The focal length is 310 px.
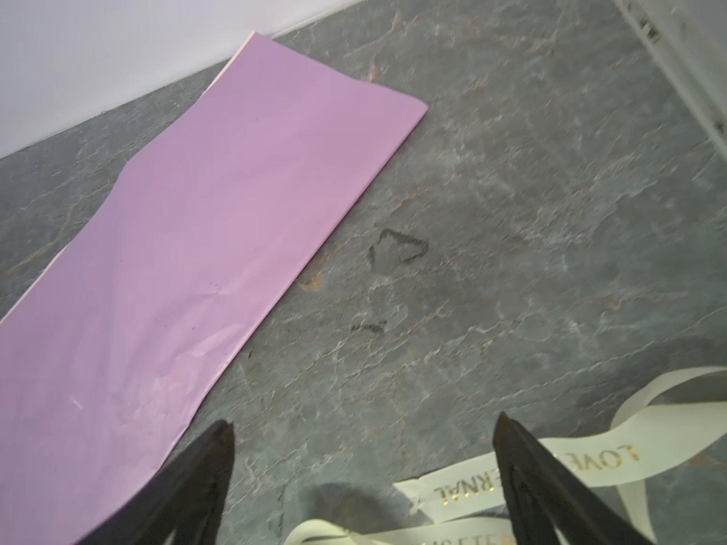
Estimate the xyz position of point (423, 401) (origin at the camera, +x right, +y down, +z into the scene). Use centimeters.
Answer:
(4.1, 8.2, 21.3)

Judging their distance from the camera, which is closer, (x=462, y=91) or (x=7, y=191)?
(x=462, y=91)

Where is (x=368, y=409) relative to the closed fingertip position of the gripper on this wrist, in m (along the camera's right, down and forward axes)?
(0.004, 0.043, 0.124)

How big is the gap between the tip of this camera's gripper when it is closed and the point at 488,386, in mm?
139

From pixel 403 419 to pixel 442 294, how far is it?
0.283 ft

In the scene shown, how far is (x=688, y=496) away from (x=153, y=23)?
604 millimetres

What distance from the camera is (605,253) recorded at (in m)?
0.21

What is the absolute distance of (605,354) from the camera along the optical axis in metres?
0.19

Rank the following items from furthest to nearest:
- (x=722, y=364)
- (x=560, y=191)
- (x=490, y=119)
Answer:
(x=490, y=119), (x=560, y=191), (x=722, y=364)

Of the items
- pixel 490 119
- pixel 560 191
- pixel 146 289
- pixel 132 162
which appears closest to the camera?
pixel 560 191

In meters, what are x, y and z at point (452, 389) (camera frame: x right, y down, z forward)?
(0.060, 0.074, 0.210)

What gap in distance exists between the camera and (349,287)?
24.9 cm

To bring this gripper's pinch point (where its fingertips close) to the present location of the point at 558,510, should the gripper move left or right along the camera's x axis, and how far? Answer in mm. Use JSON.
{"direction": "right", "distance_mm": 43}

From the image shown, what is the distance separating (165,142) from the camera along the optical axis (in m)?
0.35

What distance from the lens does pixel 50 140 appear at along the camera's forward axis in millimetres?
429

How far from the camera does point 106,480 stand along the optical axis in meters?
0.26

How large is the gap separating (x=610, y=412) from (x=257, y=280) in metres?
0.27

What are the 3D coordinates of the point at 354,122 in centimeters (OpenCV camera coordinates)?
(-0.9, -13.8, 29.5)

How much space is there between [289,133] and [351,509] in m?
0.31

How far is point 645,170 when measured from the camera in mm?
216

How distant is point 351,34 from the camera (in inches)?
13.14

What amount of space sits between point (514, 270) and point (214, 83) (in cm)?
39.2

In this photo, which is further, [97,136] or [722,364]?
[97,136]

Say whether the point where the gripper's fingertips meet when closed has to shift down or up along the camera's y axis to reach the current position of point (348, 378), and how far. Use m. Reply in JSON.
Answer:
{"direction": "down", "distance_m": 0.026}

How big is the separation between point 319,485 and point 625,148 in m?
0.32

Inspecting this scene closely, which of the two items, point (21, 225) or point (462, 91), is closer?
point (462, 91)

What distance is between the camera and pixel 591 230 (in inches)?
8.44
